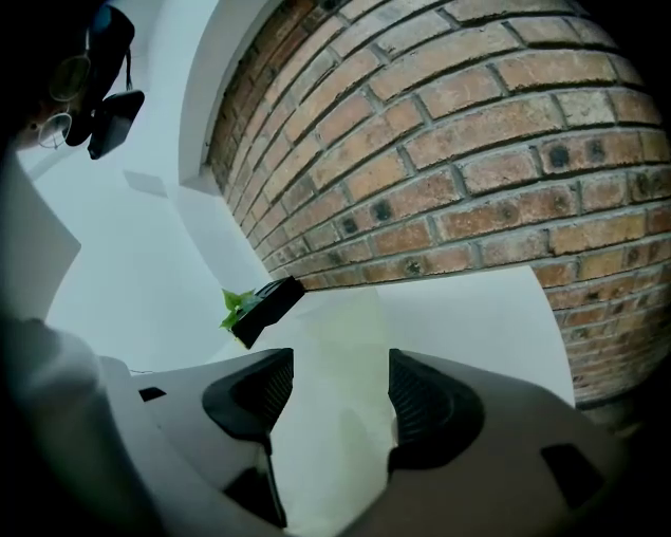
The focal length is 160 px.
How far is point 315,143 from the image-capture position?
27.8 cm

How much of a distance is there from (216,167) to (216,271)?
46.0 cm

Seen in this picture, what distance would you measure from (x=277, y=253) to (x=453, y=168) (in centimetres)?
56.9

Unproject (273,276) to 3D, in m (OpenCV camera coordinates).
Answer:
(-0.292, 0.037, 0.718)

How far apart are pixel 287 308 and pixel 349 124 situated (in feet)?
1.726

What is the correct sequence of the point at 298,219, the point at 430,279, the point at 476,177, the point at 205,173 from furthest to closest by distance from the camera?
the point at 205,173, the point at 298,219, the point at 430,279, the point at 476,177

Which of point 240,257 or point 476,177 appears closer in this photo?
point 476,177

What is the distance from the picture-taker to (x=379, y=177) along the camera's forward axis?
251 mm

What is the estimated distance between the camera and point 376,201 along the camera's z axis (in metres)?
0.277

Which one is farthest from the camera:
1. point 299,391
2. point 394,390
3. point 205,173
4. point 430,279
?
point 205,173

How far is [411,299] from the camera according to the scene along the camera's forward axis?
0.282m

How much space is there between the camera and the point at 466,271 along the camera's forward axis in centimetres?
24.1

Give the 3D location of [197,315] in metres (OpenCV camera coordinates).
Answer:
(-0.585, 0.196, 0.537)

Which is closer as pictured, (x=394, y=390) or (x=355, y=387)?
(x=394, y=390)

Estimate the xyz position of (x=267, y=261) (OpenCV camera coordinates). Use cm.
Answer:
(-29.7, -3.0, 67.1)

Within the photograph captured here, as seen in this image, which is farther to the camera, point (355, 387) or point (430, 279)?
point (430, 279)

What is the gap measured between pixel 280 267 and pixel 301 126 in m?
0.489

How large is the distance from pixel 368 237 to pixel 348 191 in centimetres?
10.2

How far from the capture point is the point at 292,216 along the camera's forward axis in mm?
429

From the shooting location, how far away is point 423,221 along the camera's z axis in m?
0.248

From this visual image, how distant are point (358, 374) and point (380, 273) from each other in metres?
0.221

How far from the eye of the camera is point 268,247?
0.598 meters

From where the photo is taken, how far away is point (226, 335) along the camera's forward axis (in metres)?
0.590
